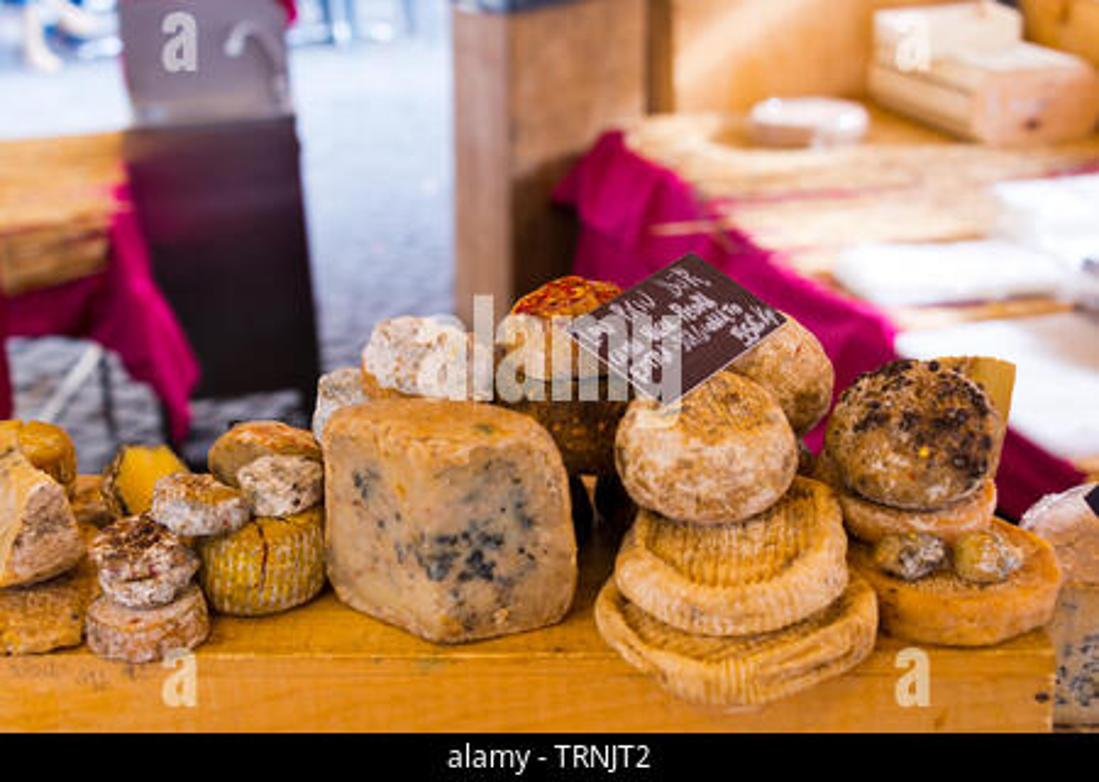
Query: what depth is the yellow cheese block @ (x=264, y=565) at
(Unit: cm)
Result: 139.2
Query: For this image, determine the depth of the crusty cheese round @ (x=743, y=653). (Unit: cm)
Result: 128.8
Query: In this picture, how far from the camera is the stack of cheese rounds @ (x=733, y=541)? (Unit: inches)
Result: 53.1
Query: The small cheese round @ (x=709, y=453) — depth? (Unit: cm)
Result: 131.1
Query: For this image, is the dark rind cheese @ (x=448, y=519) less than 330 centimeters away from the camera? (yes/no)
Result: Yes
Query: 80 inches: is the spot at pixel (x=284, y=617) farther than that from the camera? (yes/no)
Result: No
